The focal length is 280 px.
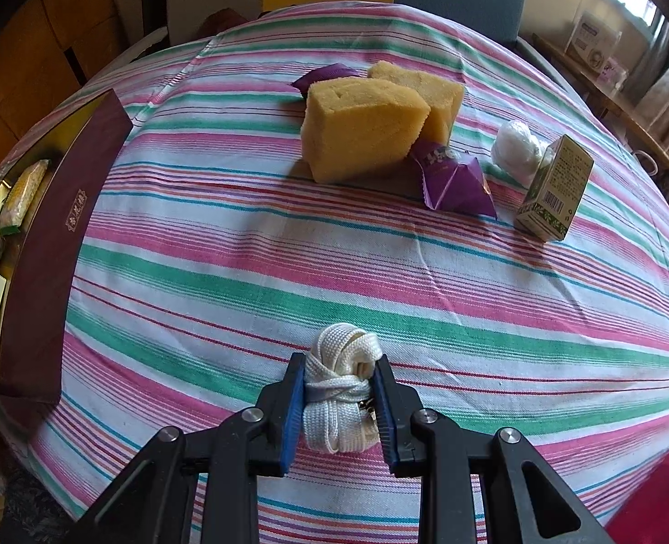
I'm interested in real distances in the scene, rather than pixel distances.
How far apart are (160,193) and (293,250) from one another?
0.112 metres

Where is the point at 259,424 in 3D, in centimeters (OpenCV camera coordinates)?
(-2.2, 4.4, 7.0)

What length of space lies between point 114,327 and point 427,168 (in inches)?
8.06

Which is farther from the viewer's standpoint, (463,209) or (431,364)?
(463,209)

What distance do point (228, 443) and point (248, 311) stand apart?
80mm

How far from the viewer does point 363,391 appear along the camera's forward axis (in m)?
0.101

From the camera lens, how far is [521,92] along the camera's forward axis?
252mm

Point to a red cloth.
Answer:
(658,508)

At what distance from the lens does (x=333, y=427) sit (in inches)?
3.70

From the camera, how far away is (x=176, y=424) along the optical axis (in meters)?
0.108

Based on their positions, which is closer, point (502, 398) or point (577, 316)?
point (502, 398)

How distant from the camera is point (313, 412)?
9.7 cm

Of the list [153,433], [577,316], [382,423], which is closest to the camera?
[382,423]

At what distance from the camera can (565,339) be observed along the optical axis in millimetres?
130

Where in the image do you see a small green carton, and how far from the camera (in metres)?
(556, 188), 0.132 metres

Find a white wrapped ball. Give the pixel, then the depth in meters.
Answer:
(517, 149), 0.157 meters

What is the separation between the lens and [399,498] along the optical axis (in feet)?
0.316

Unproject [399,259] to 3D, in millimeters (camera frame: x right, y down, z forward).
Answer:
(35, -7, 151)

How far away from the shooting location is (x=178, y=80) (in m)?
0.256

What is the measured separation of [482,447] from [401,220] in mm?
129
